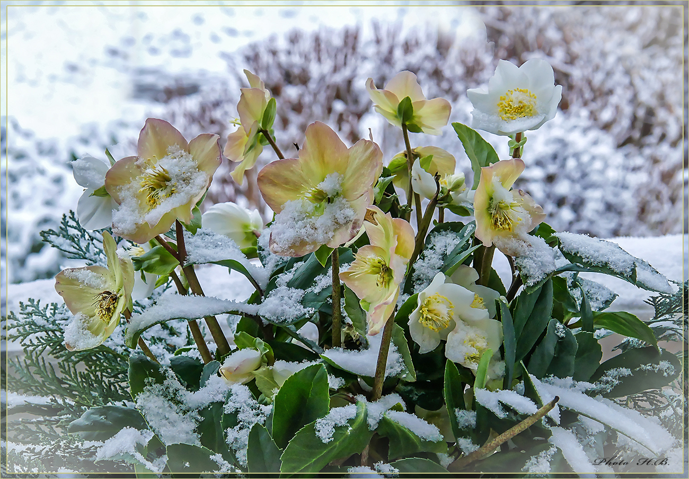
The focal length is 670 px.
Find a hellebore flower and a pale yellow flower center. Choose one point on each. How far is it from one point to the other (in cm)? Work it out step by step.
Hellebore flower: pixel (319, 191), depth ≈ 37.9 cm
Pale yellow flower center: pixel (156, 183), depth ≈ 40.4 cm
Difference across the image ≈ 9.9 cm
Depth difference = 40.4 - 37.9 = 2.5 cm
Total distance = sqrt(difference across the image^2 + depth difference^2) = sqrt(9.9^2 + 2.5^2) = 10.2 cm
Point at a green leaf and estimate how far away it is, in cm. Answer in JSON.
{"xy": [639, 370], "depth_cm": 42.9}
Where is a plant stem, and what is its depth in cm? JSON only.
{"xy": [200, 292], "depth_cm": 44.4}
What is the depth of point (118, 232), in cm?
38.8
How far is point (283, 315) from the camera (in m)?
0.415
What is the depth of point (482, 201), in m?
0.381
